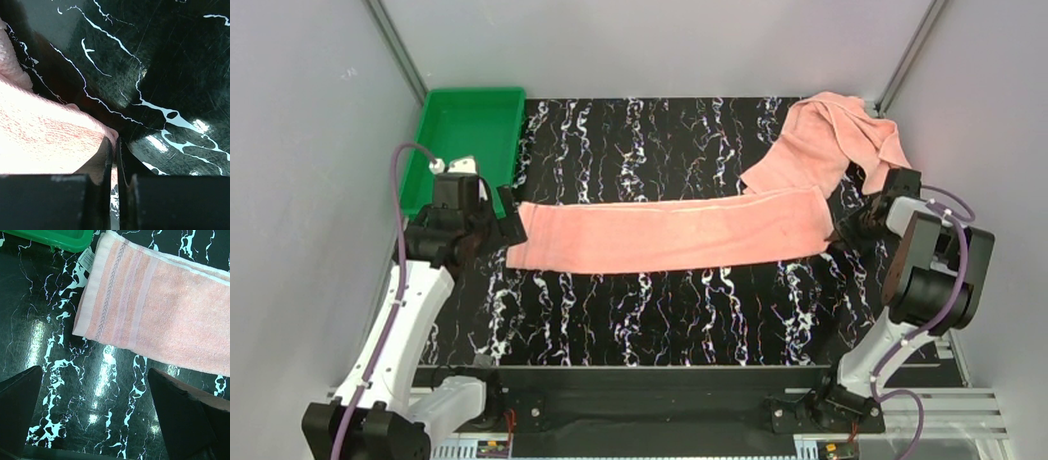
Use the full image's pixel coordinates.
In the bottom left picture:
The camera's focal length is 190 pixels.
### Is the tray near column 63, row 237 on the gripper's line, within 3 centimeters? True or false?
false

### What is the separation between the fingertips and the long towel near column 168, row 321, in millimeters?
The gap is 207 millimeters.

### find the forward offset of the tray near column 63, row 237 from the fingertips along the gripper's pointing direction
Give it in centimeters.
Roughly 16.2 centimeters.

